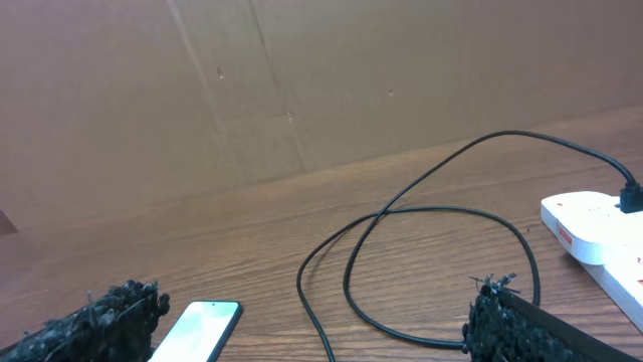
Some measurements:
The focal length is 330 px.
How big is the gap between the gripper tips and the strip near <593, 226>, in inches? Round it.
The gap is 11 in.
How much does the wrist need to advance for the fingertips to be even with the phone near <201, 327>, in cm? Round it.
About 18 cm, forward only.
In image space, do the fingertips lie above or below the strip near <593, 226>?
In the picture, the fingertips are below the strip near <593, 226>.
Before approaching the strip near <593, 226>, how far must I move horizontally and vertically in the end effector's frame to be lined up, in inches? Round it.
It's 9 in right and 3 in down in the gripper's frame.
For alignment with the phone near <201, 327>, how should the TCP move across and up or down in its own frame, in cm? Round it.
You'd move 13 cm left and 22 cm down.
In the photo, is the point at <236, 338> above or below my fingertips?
The point at <236, 338> appears below the fingertips in the photo.
